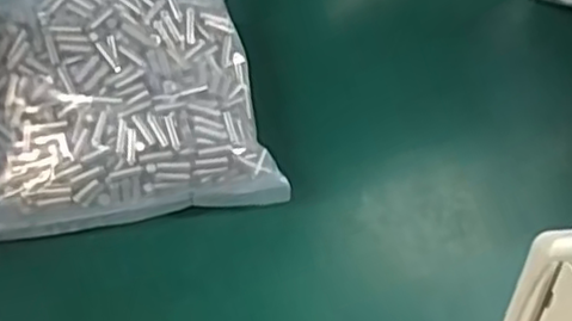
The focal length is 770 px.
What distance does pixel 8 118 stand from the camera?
447 mm

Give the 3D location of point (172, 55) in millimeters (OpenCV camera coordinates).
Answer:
(-70, -64, 476)

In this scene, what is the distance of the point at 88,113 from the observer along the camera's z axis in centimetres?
44.5

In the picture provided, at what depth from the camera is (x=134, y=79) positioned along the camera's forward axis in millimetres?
454

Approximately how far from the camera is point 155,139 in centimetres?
44.9

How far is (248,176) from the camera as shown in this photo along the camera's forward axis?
1.555 feet

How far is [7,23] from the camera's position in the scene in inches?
18.24

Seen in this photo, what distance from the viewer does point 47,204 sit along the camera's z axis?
1.458 ft

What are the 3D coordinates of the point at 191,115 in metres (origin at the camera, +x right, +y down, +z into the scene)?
(-0.056, -0.027, 0.456)

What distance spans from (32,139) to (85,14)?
0.083 meters

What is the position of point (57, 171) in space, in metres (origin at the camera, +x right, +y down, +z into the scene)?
(-0.133, 0.006, 0.440)

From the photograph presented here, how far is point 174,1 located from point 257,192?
128mm

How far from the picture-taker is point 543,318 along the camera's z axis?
12.48 inches

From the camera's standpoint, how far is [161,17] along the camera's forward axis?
0.479 meters
